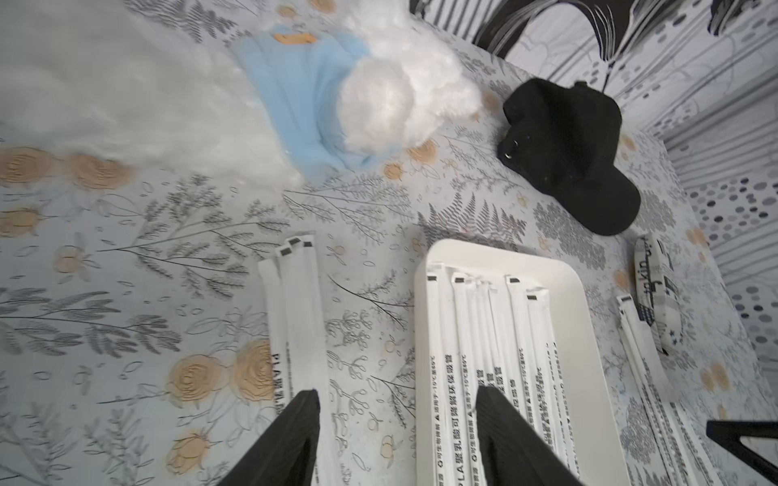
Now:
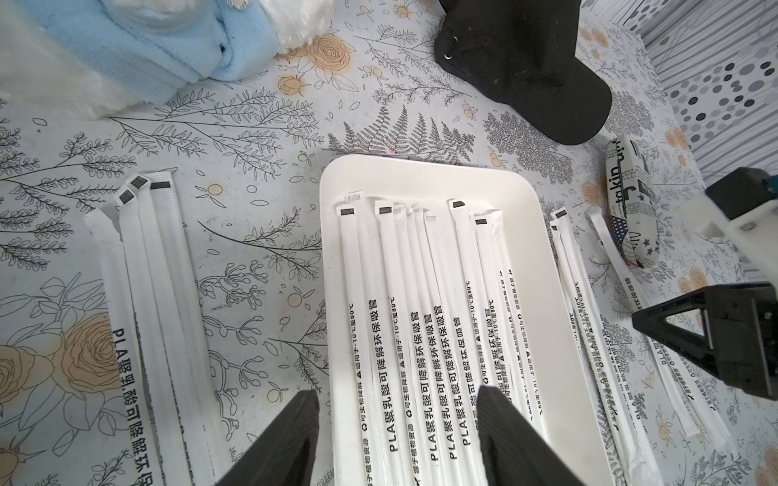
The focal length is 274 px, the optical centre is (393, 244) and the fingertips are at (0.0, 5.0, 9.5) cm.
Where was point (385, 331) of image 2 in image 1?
[457, 383]
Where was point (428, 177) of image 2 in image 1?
[495, 258]
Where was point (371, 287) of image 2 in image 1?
[447, 344]
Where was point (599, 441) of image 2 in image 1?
out of view
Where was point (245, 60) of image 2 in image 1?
[375, 160]
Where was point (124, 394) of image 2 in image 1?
[276, 406]
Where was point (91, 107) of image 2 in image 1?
[268, 182]
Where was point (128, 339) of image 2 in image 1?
[281, 362]
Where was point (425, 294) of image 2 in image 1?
[488, 355]
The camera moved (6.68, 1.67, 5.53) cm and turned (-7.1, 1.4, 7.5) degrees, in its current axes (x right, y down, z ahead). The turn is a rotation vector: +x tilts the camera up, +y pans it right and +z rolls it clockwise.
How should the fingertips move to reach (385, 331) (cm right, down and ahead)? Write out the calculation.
Match in image 1: (457, 383)
Lens distortion: small
Without the rotation = (457, 383) rotated by (7.1, -1.4, -7.5) degrees = (461, 334)
Disparity in x = 461 - 385 = 76 px
Pixels from centre = 461 - 393 = 68 px
Depth = (focal length * move right - pixels from centre * move ahead) / disparity = (274 * 6.68 - 68 * 5.53) / 76 = (1830.32 - 376.04) / 76 = 1454.28 / 76 = 19.1 cm
Right of the camera: about -0.5 cm
Down from the camera: about 5.7 cm
Offset = (right, down, depth) - fingertips = (-0.5, 5.7, 19.1) - (0.0, 5.0, 9.5) = (-0.5, 0.7, 9.6) cm
If I closed now, would that point be between the fingertips? no
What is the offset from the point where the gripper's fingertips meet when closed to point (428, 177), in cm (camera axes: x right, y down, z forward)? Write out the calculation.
Match in image 1: (495, 258)
Lens distortion: small
Without the rotation = (495, 258) rotated by (7.1, -1.4, -7.5) degrees = (487, 211)
Disparity in x = 487 - 428 = 59 px
Pixels from centre = 487 - 393 = 94 px
Depth = (focal length * move right - pixels from centre * move ahead) / disparity = (274 * 6.68 - 94 * 5.53) / 59 = (1830.32 - 519.82) / 59 = 1310.5 / 59 = 22.2 cm
Right of the camera: about 2.8 cm
Down from the camera: about -5.1 cm
Offset = (right, down, depth) - fingertips = (2.8, -5.1, 22.2) - (0.0, 5.0, 9.5) = (2.8, -10.1, 12.7) cm
If I closed now, would that point be between the fingertips? no
